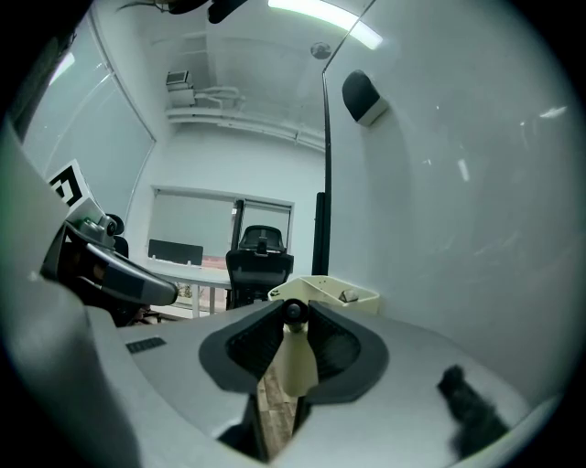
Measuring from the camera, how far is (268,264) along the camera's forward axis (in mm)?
1054

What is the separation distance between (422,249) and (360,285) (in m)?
0.089

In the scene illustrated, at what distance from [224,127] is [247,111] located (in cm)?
54.5

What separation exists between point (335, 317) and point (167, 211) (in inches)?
97.73

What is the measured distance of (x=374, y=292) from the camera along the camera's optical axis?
0.140 m

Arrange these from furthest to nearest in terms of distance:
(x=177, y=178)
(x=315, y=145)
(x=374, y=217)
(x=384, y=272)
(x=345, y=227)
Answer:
1. (x=315, y=145)
2. (x=177, y=178)
3. (x=345, y=227)
4. (x=374, y=217)
5. (x=384, y=272)

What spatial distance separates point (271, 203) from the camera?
208.2 cm

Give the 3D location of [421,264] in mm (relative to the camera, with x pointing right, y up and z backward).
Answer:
(111, -26, -96)

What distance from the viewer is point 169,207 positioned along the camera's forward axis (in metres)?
1.614

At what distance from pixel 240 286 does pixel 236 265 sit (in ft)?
0.615

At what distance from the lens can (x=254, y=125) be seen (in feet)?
5.553

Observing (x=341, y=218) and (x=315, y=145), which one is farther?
(x=315, y=145)

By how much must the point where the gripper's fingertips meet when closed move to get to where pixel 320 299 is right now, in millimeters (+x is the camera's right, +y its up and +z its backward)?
(36, -23, -47)

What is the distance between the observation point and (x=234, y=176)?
6.028ft

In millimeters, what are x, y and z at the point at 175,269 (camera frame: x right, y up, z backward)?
(-1196, -339, -1103)

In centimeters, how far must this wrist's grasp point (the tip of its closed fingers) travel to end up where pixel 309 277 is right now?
12.7

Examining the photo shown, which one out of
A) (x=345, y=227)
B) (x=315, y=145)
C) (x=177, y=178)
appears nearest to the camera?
(x=345, y=227)

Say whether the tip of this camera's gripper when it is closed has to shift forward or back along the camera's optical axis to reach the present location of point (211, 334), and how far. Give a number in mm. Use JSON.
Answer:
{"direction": "back", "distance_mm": 59}

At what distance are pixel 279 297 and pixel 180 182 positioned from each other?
7.565 ft

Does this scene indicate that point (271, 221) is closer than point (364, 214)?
No

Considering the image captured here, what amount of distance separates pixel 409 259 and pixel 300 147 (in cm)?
260.7

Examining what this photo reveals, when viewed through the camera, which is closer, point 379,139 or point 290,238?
point 379,139

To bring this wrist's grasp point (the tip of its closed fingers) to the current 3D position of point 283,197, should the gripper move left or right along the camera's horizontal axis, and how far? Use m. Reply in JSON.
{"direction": "left", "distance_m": 0.178}

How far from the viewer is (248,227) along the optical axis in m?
1.043

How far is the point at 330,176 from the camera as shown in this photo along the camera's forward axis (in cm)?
26.6

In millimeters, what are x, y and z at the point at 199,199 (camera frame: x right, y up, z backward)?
(-1417, 521, -1763)

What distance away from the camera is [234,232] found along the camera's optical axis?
6.321 feet
